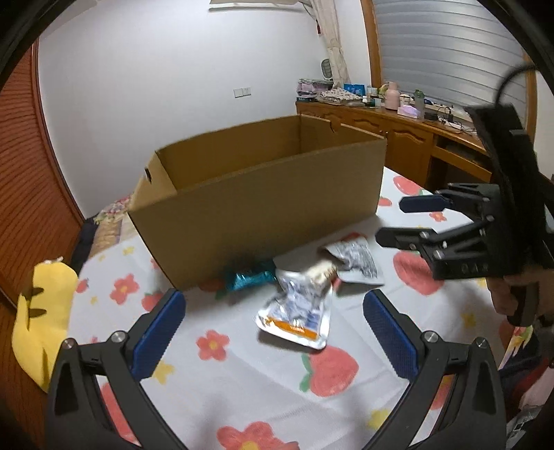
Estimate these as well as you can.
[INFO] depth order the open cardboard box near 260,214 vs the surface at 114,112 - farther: The surface at 114,112
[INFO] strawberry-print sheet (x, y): 225,391
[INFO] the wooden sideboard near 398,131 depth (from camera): 114.7 cm
